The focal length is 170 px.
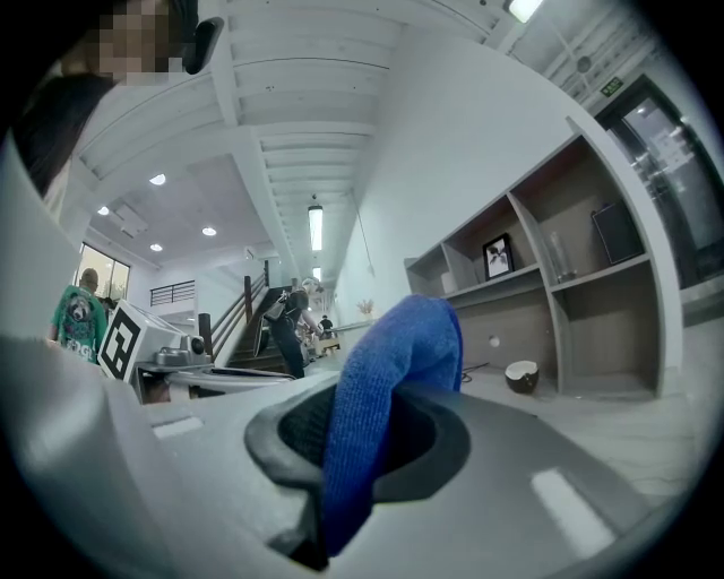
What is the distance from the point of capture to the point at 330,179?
208.7 centimetres

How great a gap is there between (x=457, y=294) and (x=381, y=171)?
134.6 centimetres

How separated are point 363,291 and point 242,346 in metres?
2.720

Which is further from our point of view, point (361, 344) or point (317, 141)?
point (317, 141)

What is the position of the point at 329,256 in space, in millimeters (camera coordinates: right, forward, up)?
(-835, 4217, 797)

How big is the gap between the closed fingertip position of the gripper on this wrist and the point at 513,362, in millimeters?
730

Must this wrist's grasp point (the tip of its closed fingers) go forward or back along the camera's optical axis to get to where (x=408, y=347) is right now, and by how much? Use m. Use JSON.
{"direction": "back", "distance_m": 0.022}

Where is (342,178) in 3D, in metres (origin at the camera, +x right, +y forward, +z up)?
(-0.285, 2.112, 1.515)

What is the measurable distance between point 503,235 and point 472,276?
8.09 inches

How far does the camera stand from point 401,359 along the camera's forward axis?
3.19 inches

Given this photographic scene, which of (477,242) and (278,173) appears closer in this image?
(477,242)

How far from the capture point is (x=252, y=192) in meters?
1.683

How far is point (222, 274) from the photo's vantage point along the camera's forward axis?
10.729ft

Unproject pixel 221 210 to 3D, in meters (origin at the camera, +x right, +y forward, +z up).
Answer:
(-2.520, 2.367, 1.368)

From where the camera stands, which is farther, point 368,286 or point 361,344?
point 368,286

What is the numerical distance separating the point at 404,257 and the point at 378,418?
1.280m

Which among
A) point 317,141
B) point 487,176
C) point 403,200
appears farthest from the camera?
point 317,141

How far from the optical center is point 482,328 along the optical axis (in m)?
0.637

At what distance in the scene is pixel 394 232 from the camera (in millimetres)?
1371

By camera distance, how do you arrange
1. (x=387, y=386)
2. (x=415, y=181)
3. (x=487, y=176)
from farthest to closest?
(x=415, y=181), (x=487, y=176), (x=387, y=386)

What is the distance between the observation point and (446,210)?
78.1 cm

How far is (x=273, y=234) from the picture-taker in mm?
2614

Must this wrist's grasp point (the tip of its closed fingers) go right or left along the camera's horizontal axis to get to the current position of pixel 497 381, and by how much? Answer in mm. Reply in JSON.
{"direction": "right", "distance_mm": 470}

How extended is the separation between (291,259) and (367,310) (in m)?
2.594

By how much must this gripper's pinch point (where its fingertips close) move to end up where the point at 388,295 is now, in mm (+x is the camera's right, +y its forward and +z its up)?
(261, 1564, -27)

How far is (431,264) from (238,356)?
3.538 m

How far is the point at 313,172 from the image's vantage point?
1912 mm
